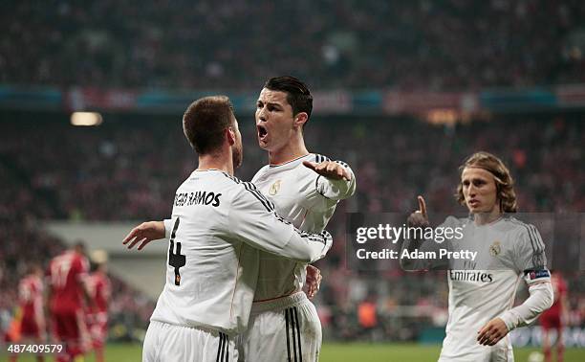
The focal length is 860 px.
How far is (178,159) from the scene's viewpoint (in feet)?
116

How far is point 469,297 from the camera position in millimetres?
5609

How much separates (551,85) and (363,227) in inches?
1254

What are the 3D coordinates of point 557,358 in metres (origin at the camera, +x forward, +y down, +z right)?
(16.30, 3.37, 5.03)

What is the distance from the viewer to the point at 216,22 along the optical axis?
133 feet

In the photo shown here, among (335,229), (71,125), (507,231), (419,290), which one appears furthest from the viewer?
(71,125)

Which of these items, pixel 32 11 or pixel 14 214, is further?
pixel 32 11

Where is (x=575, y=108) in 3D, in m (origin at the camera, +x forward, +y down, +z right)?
(35.56, -2.99, 11.74)

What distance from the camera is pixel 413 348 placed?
22.3 meters

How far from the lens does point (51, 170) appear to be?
3472 cm

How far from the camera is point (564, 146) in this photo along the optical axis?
34.7 m

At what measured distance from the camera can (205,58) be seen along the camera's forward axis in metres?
39.5

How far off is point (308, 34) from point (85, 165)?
477 inches

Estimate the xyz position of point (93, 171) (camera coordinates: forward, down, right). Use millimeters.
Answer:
(35094, -371, -8146)

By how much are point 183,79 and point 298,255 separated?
112 ft

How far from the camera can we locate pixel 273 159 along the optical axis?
5301 mm

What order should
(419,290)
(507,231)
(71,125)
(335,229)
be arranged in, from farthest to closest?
(71,125), (335,229), (419,290), (507,231)

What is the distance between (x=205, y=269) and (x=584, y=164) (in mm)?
30764

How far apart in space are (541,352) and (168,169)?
19.6 m

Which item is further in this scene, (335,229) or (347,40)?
(347,40)

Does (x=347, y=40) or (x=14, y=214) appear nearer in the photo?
(x=14, y=214)

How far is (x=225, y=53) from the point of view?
39500 millimetres

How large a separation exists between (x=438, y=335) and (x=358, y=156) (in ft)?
40.8
